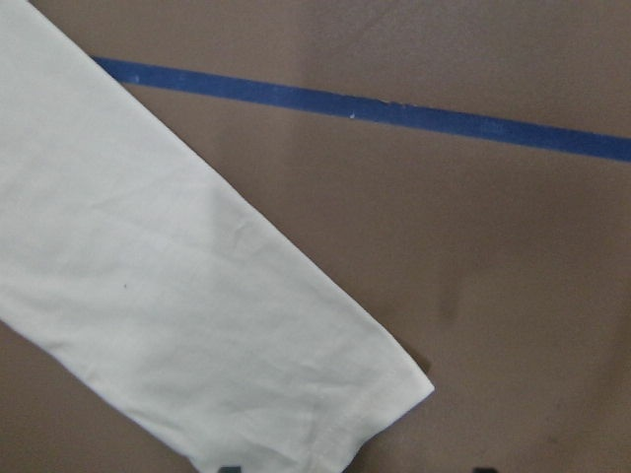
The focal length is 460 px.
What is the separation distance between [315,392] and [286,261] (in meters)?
0.07

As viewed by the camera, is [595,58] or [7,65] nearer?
[595,58]

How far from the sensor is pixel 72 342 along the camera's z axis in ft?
0.77

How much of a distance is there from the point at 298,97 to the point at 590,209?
5.62 inches

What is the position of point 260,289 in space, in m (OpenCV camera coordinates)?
(-0.027, 0.026, 0.222)

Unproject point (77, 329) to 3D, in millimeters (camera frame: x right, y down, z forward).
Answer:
(-122, 48, 233)

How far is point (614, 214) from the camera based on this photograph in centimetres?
20.5

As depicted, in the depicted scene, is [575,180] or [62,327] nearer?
[575,180]

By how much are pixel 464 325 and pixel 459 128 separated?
0.09 metres

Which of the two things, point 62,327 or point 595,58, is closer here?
point 595,58

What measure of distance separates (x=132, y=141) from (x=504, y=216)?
0.18 metres

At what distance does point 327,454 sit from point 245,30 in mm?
208

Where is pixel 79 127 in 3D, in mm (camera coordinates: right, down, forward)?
(-116, -53, 223)

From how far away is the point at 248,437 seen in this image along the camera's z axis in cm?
22.9

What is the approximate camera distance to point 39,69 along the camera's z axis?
222 mm

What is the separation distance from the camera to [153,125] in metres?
0.22

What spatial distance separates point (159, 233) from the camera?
0.737 feet

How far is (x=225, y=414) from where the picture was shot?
22.9 cm

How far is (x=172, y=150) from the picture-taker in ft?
0.72

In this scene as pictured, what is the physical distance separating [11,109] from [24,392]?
14.7 cm

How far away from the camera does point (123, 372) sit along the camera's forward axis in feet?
0.76
